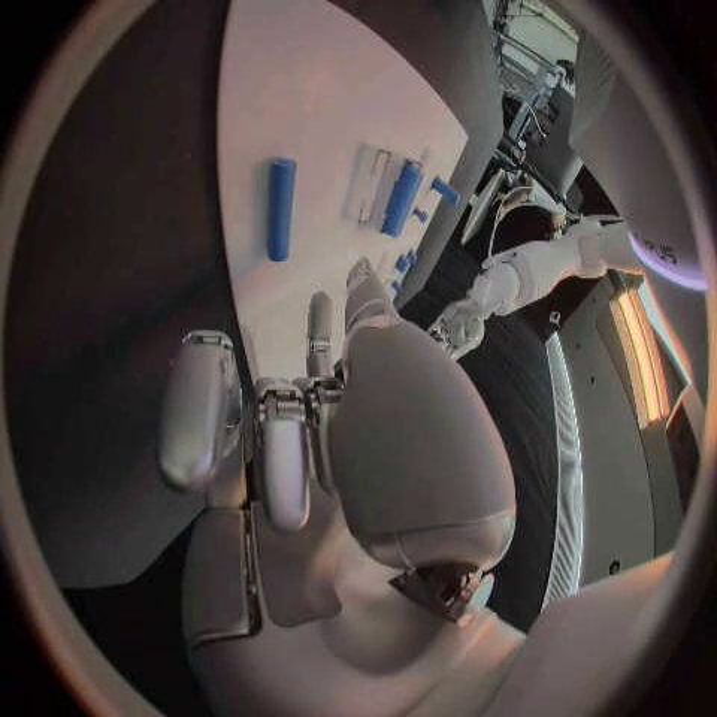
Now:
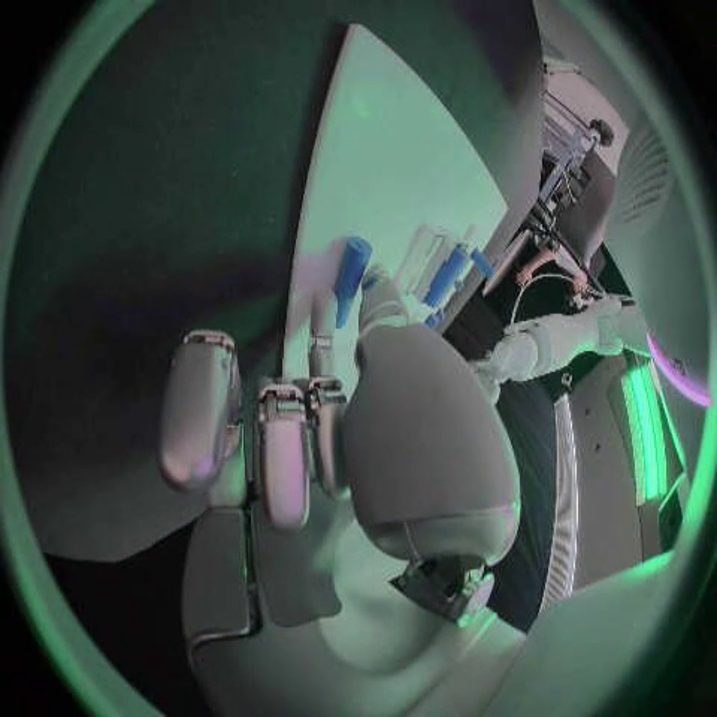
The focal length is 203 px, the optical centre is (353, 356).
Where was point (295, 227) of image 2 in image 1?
[216, 158]
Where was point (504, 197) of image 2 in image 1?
[462, 125]
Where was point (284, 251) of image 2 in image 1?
[210, 185]
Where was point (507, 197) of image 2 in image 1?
[465, 125]
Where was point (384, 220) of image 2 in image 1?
[315, 139]
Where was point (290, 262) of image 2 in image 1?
[219, 195]
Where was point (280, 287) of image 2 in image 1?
[213, 224]
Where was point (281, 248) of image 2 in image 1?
[206, 182]
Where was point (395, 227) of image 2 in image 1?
[330, 147]
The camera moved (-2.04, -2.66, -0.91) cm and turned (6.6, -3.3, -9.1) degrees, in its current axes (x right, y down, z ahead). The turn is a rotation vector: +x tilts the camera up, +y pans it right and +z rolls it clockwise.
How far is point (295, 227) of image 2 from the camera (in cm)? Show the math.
Same point in image 1: (216, 158)
Lens distortion: too large to triangulate
Depth by eye ≈ 8.5 cm
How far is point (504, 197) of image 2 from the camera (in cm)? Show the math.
Same point in image 1: (462, 125)
Lens distortion: too large to triangulate
Depth by eye ≈ 22.4 cm
